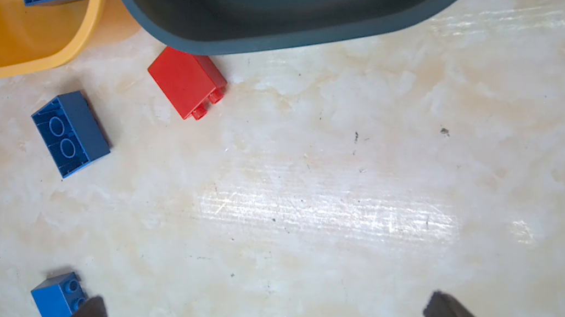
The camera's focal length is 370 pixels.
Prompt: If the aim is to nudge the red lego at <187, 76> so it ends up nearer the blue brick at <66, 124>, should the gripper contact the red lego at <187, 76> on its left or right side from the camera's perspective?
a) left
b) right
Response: b

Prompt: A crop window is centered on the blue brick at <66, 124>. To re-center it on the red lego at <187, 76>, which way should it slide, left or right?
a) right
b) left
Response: a

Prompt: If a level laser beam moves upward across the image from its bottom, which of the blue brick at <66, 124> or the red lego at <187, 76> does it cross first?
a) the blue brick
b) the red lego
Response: a

